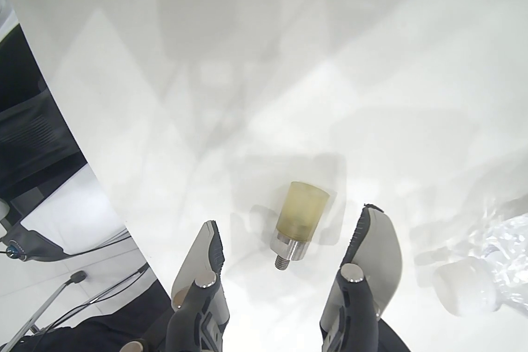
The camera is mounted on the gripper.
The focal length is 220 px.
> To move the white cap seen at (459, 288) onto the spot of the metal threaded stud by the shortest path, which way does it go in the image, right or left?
left
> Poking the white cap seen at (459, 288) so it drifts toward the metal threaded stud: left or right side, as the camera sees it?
right
